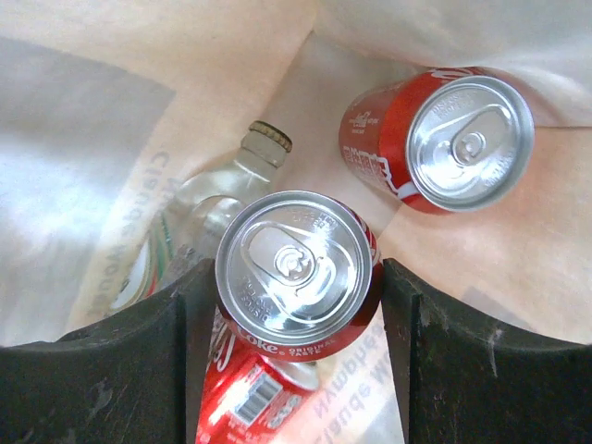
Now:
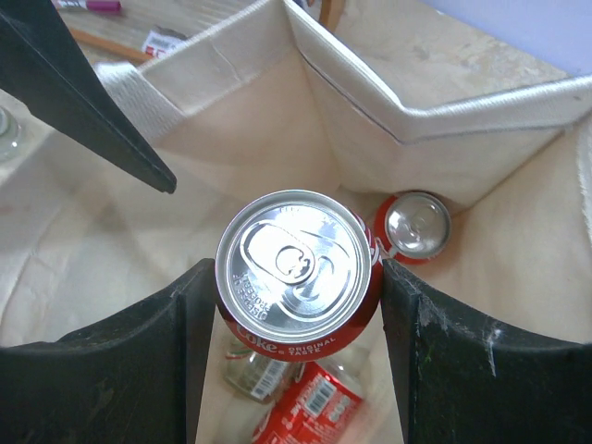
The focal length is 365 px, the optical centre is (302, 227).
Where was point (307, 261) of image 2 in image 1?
moved
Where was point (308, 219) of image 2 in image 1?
moved
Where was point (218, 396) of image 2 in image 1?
hidden
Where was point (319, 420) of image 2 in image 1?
[252, 430]
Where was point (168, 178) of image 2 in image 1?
moved
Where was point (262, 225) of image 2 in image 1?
moved
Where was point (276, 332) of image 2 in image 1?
moved
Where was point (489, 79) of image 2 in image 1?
out of view
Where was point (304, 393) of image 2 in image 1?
[233, 392]
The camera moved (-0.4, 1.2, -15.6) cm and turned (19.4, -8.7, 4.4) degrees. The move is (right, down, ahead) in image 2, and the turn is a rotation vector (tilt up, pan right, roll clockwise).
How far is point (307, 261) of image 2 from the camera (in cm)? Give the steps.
Same point in image 1: it moved, so can't triangulate
Depth by eye ≈ 12.3 cm
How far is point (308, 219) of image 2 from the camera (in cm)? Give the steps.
Same point in image 1: it moved, so can't triangulate
Depth by eye ≈ 13.0 cm
